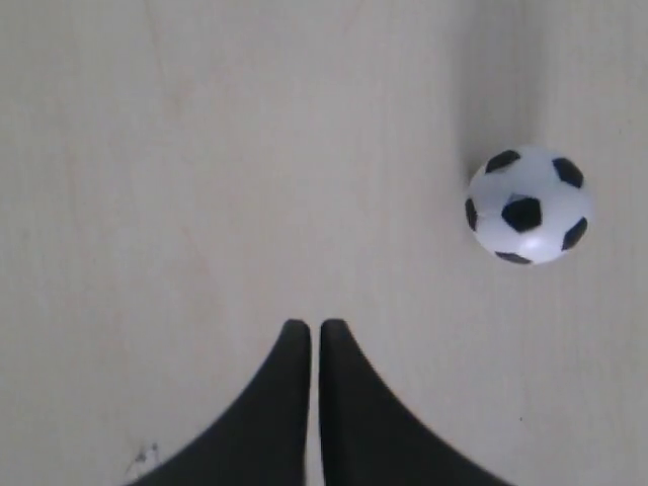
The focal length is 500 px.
Operator: Camera-to-soccer ball @ 529,206 range? Give it in inches. Format: JSON
Robot: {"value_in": 5.5}
Operator: How far is pixel 435,455 from me, looking through this camera? Give it in inches. Format: JSON
Robot: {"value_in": 2.6}
Operator: I need to know which of pixel 18,292 and pixel 284,349 is farther from the camera. Format: JSON
Robot: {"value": "pixel 18,292"}
Operator: Checking: how far is pixel 81,123 from my camera right now? Give it in inches. Format: JSON
Robot: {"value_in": 6.1}
Operator: What's the depth of pixel 187,18 in this frame? Give it in inches. Format: JSON
Robot: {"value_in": 6.1}
Operator: Depth to pixel 126,399, please. Give it in inches. Format: JSON
Robot: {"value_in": 6.3}
